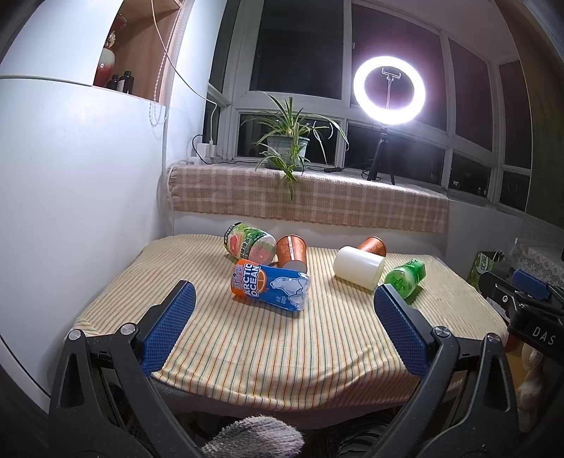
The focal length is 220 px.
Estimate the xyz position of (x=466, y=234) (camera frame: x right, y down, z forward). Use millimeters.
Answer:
(719, 43, 618)

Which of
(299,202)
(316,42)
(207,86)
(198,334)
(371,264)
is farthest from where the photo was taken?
(316,42)

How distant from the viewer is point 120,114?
1.095 ft

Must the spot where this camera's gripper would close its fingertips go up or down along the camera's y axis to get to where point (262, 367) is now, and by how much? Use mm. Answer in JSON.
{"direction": "down", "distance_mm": 141}

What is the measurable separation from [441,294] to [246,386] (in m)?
0.445

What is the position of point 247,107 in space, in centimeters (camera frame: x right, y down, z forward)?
(-21.1, -70.3, 116.8)

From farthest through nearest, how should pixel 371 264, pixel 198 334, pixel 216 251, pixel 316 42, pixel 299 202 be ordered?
pixel 316 42 > pixel 299 202 > pixel 216 251 > pixel 371 264 > pixel 198 334

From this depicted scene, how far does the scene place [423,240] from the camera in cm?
62.8

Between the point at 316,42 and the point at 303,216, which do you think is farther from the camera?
the point at 316,42

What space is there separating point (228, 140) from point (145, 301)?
1.112 metres

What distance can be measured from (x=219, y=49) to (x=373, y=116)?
1026mm

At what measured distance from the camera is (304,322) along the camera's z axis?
31.1 centimetres

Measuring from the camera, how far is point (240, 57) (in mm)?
1050

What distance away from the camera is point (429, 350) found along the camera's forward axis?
5.5 cm

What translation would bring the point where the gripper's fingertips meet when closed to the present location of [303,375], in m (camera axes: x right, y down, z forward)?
(0.025, 0.148, 0.084)

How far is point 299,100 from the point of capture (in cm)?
115.8

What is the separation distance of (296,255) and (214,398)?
0.972 ft

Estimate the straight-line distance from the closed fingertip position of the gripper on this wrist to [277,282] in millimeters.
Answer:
198

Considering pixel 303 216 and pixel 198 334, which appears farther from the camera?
pixel 303 216

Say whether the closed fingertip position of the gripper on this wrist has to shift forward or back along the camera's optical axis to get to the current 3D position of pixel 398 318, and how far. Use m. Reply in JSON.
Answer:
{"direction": "back", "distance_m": 0.052}

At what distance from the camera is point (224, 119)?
116.0 cm

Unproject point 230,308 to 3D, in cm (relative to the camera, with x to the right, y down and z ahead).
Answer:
(-8.4, 13.7, 32.5)

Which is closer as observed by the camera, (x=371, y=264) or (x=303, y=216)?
(x=371, y=264)

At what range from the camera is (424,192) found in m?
0.614

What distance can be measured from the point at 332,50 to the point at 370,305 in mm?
1468

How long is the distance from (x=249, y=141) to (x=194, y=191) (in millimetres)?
829

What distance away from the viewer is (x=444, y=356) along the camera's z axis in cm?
4.7
